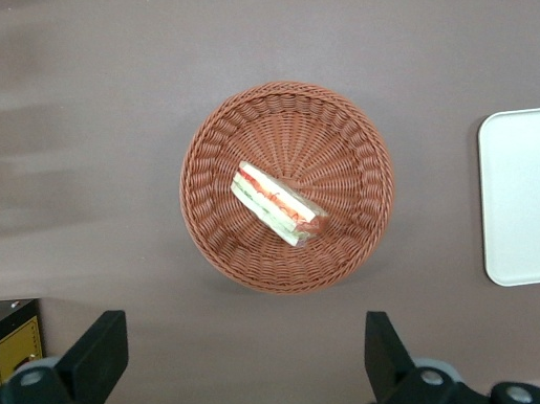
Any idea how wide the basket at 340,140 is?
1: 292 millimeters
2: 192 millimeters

1

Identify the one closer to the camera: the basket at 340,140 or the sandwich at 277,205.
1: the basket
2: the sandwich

2

